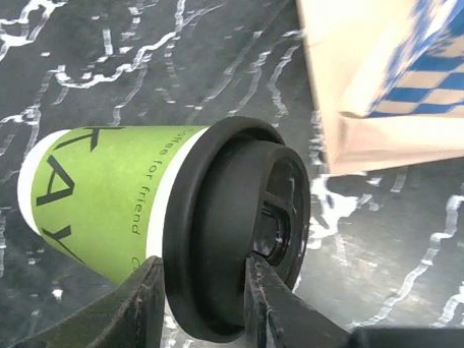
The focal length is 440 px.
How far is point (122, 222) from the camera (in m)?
0.161
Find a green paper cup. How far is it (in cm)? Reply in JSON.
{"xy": [134, 193], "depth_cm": 15.9}
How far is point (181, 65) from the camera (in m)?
0.274
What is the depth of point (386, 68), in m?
0.162
